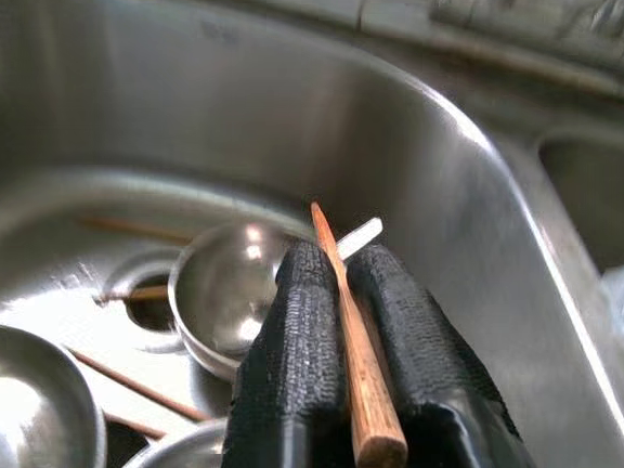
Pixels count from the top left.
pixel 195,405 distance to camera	0.33m
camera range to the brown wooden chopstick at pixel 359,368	0.06m
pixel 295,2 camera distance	0.42m
